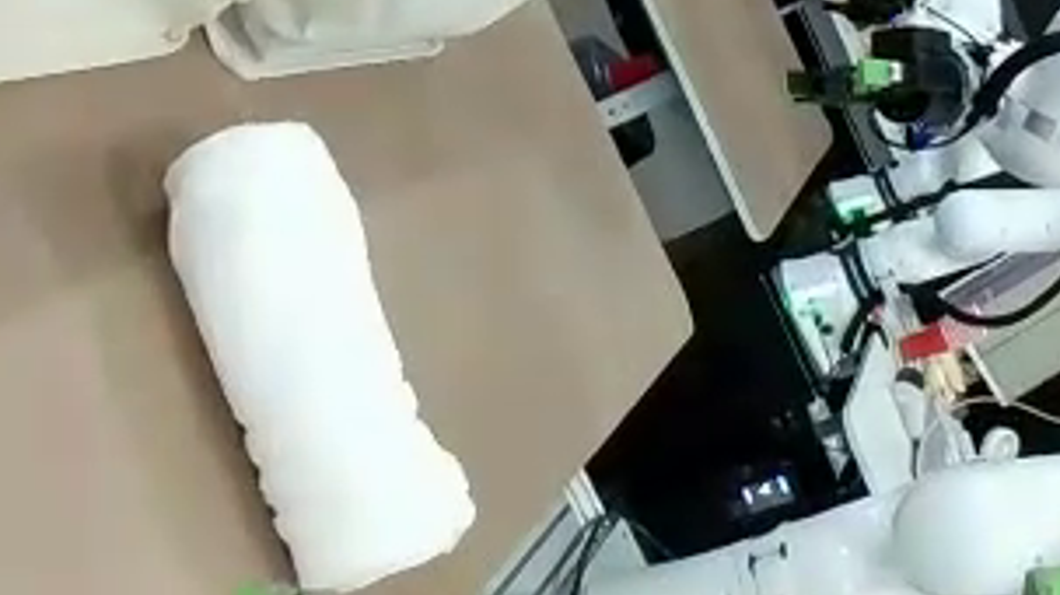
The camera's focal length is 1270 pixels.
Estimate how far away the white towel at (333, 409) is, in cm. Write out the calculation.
True size: about 20.2 cm
Edge pixels: (221, 130), (399, 572)
Apparent size = sqrt((399 - 221)^2 + (572 - 130)^2) = 476 px
Distance from the camera = focal length * true size / apparent size = 1270 * 20.2 / 476 = 53.9 cm
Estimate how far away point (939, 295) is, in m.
2.368
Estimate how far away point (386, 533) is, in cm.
51.7
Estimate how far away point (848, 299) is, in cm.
220.6
